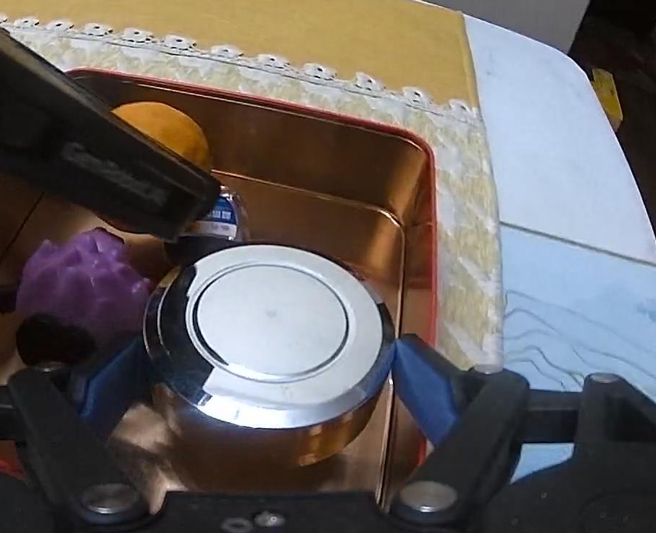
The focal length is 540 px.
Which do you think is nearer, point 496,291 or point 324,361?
point 324,361

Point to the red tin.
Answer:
(420, 229)

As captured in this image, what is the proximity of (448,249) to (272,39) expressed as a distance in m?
0.219

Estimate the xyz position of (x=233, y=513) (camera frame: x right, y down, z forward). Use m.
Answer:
(-0.010, 0.029, 0.057)

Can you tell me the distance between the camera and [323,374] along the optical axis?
12.5cm

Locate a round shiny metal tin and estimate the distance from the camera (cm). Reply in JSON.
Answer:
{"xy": [272, 339], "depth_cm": 12.9}

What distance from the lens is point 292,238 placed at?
0.868 ft

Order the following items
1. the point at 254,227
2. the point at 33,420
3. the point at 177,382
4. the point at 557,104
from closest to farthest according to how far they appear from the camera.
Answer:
the point at 33,420 < the point at 177,382 < the point at 254,227 < the point at 557,104

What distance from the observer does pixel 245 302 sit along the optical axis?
13.6 cm

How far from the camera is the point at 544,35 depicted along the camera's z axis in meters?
1.140

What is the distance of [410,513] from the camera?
59 mm

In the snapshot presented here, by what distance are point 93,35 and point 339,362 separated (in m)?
0.352

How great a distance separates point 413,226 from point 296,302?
4.75 inches

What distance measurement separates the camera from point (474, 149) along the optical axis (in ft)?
1.122

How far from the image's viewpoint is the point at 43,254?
0.177 metres

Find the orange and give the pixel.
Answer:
(167, 127)

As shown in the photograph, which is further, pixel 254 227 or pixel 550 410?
pixel 254 227

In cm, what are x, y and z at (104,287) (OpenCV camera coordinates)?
(-7.6, 0.8, 17.5)

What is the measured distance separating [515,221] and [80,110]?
0.272m

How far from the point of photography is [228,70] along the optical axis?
13.87 inches
